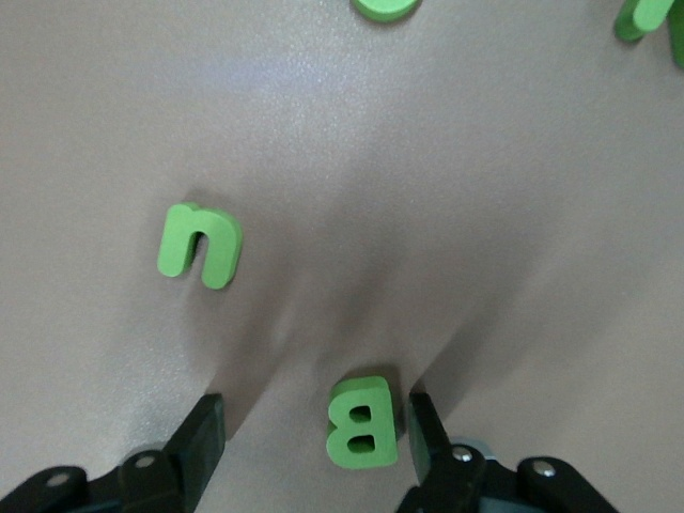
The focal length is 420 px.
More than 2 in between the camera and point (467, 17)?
Yes
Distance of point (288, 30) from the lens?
4.8 in
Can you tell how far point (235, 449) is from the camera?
6.0 in
